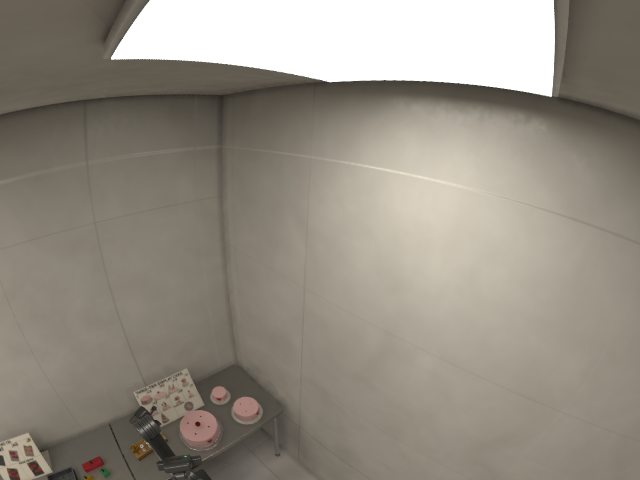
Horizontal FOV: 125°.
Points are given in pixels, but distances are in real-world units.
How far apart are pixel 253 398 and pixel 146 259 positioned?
121.1 centimetres

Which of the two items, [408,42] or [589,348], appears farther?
[589,348]

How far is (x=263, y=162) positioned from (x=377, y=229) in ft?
2.190

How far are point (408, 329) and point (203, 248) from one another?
127.1cm

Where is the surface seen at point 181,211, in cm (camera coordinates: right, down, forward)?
(-77.5, -15.9, 151.8)

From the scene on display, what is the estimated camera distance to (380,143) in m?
0.914

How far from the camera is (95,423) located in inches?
51.12

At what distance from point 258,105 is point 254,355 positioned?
1606 millimetres

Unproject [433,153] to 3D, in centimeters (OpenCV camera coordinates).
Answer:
(33.6, -25.6, 80.1)

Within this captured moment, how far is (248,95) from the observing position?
1315 mm

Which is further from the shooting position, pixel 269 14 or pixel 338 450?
pixel 338 450

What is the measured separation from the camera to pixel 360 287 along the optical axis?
1.123 meters

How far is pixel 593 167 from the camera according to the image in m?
0.492

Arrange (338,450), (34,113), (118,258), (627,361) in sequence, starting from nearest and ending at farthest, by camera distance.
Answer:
(627,361) → (34,113) → (118,258) → (338,450)

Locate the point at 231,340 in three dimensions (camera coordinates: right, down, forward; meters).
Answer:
(-0.673, 0.764, 2.082)

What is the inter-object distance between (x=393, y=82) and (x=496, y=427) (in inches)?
50.28

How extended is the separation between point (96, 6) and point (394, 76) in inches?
24.07

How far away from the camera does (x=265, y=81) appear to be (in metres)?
1.030

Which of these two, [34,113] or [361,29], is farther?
[34,113]

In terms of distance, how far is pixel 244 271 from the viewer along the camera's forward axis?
171.3 cm

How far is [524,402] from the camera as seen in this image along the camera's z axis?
724 mm

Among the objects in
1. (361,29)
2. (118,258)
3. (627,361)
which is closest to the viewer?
(361,29)

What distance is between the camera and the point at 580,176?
0.523m
